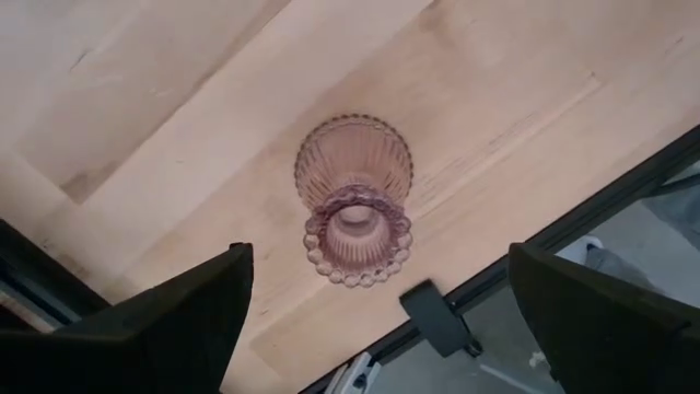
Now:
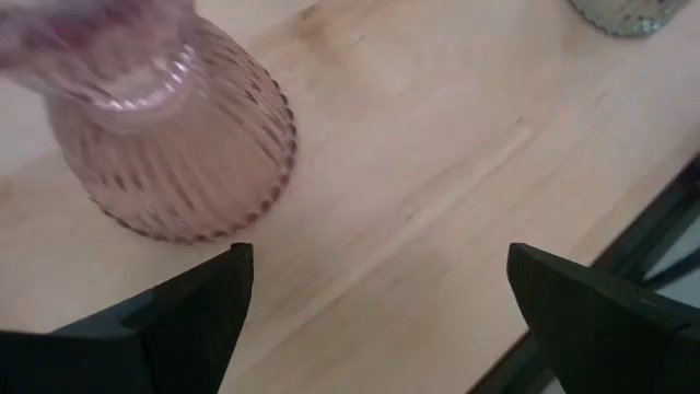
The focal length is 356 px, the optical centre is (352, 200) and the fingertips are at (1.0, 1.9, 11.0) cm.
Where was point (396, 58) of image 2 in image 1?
[497, 35]
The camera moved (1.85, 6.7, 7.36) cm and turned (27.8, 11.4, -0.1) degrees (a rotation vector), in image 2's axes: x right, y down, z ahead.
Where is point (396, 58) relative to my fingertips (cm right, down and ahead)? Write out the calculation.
Match in image 1: (497, 35)
Lens distortion: small
Without the rotation = (497, 35) rotated by (-27.8, -11.4, 0.1) degrees = (410, 222)
Parallax in y = 222 - 58 = 164 px
Pixels from centre = 222 - 200 = 22 px
Depth = (focal length * move down - pixels from centre * move ahead) / parallax = (356 * 6.7 - 22 * 7.36) / 164 = (2385.2 - 161.92) / 164 = 2223.28 / 164 = 13.6 cm
Right of the camera = (x - centre x) * depth / focal length = (396 - 352) * 13.6 / 356 = 1.7 cm
Down from the camera = (y - centre y) * depth / focal length = (58 - 200) * 13.6 / 356 = -5.4 cm
Offset = (right, down, depth) - fingertips = (1.7, -5.4, 13.6) - (1.0, 1.9, 11.0) = (0.7, -7.3, 2.6) cm
Between the fingers? no
